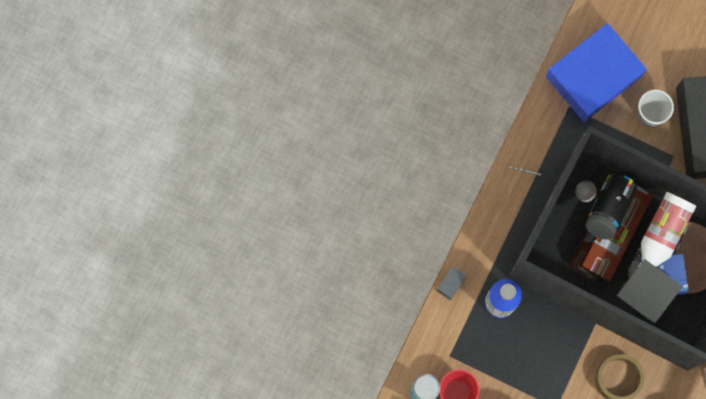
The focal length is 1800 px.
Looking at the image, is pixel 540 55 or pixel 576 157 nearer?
pixel 576 157

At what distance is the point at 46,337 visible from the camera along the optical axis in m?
4.426

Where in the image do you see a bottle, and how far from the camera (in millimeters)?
(666, 229), 3452 millimeters

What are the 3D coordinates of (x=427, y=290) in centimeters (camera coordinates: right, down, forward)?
(18.4, 22.5, 445.1)

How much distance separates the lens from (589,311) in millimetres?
3518

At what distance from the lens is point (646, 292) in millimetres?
3463

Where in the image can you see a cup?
(654, 108)

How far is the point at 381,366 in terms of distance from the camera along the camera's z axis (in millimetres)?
4417

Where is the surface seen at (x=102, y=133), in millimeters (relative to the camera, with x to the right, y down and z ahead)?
(-626, -166, 4517)

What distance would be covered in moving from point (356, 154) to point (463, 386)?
3.499 feet

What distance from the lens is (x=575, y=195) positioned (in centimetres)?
365.7

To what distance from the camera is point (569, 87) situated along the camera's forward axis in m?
3.634

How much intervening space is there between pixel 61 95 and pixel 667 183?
1.699 metres

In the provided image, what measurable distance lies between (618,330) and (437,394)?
39.3cm

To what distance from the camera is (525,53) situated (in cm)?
456.0

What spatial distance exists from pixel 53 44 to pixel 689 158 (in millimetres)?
1740

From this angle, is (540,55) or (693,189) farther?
(540,55)

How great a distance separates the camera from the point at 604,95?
11.916 ft
